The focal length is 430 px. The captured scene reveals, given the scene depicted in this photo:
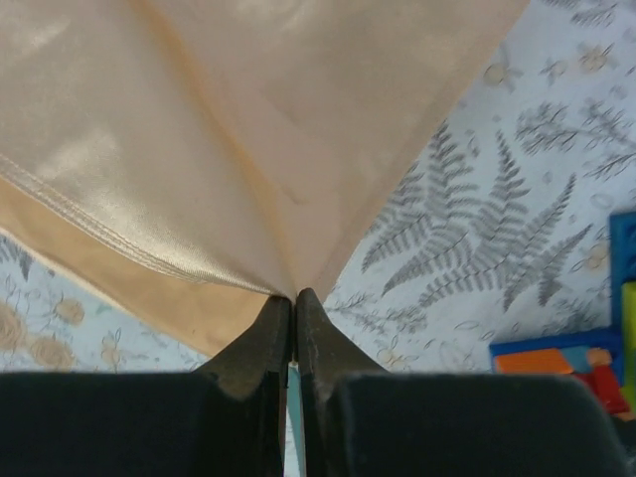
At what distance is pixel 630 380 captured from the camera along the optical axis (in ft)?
0.74

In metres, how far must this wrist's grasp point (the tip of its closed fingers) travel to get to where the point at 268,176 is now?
0.08

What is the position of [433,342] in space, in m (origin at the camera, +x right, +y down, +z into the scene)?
(0.066, 0.060, 0.250)

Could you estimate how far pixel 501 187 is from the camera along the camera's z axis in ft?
0.72

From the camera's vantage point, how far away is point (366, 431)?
0.03 meters

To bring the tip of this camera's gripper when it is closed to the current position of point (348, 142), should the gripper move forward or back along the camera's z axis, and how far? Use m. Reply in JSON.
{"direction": "forward", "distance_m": 0.064}

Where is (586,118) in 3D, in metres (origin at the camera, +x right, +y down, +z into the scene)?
(0.125, -0.056, 0.206)

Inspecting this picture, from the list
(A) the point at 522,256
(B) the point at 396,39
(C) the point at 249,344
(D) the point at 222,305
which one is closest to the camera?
(C) the point at 249,344

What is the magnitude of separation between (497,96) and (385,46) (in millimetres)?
58

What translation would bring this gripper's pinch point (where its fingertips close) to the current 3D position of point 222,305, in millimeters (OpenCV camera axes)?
(-49, 20, 104)

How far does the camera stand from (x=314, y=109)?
210 mm

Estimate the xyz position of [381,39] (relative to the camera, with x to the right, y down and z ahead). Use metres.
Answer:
(0.029, -0.091, 0.199)

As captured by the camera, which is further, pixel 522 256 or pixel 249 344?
pixel 522 256

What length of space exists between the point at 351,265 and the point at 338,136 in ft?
0.23

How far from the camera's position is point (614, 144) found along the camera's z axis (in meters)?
0.21

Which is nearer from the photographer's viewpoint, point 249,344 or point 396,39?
point 249,344

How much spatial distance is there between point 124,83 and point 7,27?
72 millimetres

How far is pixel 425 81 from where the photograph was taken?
0.673ft

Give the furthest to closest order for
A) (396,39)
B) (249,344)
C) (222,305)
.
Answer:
(222,305), (396,39), (249,344)

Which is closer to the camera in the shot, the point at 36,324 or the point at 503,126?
the point at 503,126

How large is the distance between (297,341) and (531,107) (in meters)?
0.17

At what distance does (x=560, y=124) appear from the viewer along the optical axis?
0.682 ft

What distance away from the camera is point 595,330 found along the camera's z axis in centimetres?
23.8

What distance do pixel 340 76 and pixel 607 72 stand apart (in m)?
0.12

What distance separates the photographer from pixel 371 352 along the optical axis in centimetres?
25.5

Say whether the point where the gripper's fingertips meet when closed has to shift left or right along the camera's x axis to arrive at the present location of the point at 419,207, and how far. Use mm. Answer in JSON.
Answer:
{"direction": "right", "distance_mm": 61}

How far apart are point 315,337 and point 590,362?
0.590 feet
